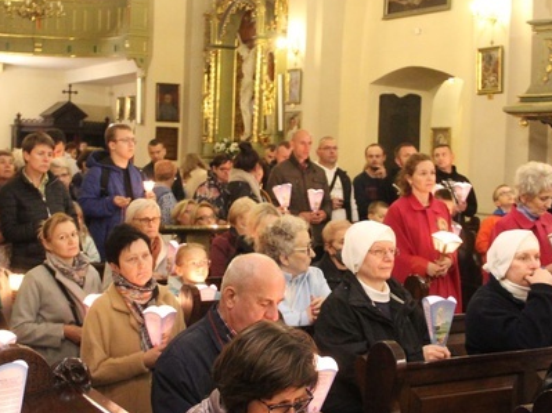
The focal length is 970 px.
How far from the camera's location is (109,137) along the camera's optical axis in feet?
21.8

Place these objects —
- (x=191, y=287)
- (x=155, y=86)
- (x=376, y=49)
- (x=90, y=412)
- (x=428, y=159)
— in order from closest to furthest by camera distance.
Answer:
(x=90, y=412)
(x=191, y=287)
(x=428, y=159)
(x=376, y=49)
(x=155, y=86)

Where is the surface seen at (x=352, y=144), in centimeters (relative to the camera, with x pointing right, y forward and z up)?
(105, 1340, 86)

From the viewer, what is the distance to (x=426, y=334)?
4.14 m

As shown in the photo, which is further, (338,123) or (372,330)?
(338,123)

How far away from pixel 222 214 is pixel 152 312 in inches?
186

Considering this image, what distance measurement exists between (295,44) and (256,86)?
1.70 m

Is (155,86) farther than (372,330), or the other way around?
(155,86)

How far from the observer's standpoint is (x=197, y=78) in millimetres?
16373

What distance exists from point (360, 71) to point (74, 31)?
662 cm

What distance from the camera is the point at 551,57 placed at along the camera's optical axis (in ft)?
30.7

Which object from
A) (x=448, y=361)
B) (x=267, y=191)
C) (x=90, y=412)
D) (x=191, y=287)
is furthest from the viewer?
(x=267, y=191)

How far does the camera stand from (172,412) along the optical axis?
2.95m

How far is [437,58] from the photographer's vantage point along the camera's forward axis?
11661 mm

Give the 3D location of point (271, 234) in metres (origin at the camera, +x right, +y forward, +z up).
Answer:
(-0.02, 4.57, -0.13)

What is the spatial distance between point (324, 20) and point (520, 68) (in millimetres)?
3636

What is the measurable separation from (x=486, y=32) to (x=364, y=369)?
7475 millimetres

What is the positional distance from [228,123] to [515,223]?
10.9 metres

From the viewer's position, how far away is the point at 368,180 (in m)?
9.16

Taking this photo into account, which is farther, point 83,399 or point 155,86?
point 155,86

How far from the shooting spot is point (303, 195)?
7981mm

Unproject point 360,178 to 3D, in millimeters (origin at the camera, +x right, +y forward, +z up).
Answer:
(802, 9201, 263)

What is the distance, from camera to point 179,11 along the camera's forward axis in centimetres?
1652
